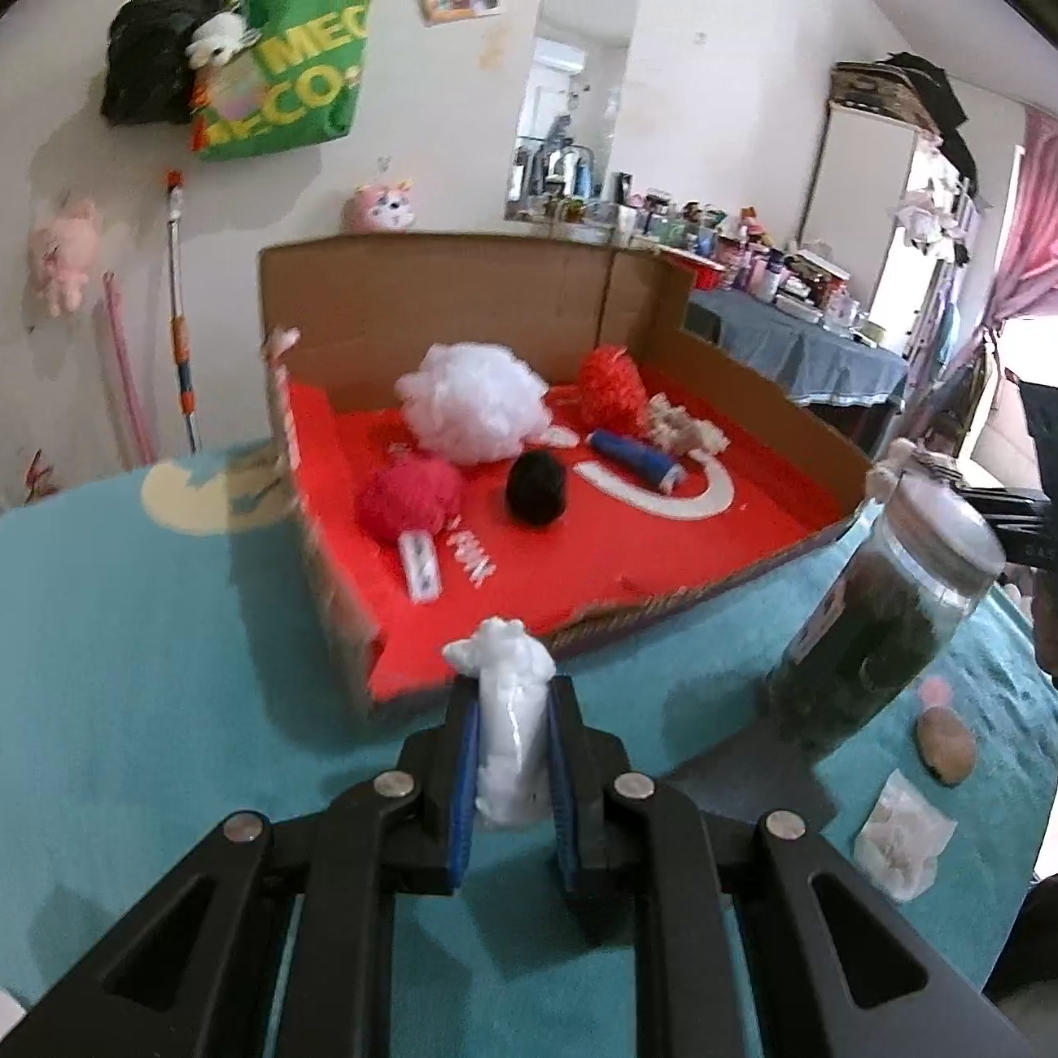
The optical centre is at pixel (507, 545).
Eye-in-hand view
### With the camera at the origin and axes x right, y up, z forward, what are the coordinates of the orange pouf in cm?
(8.0, 14.1, 36.5)

### quick one: x, y, z of the blue roll from the camera in cm? axes x right, y up, z forward.
(8.9, 7.3, 33.8)

